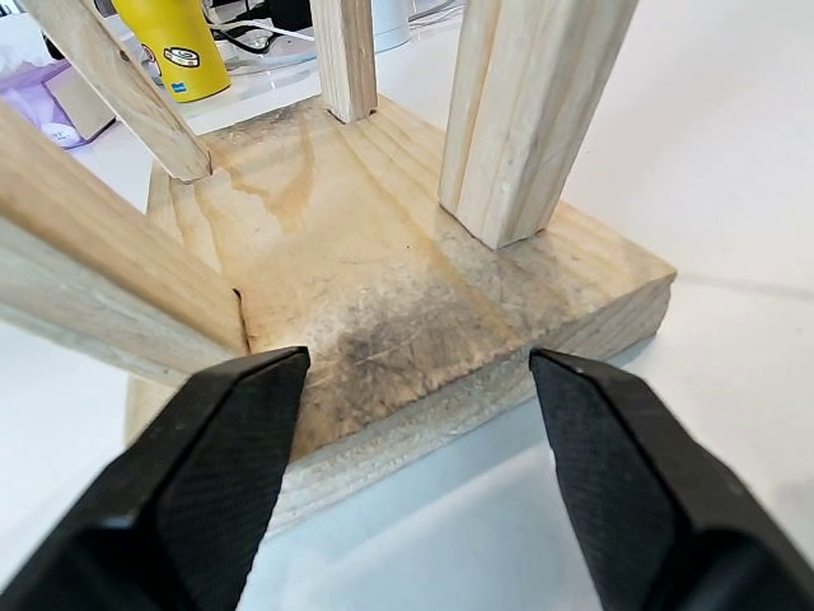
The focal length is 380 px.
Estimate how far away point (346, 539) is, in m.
0.107
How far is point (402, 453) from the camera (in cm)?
11.1
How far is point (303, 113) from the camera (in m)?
0.261
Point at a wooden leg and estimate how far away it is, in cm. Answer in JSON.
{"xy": [536, 57], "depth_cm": 9.2}
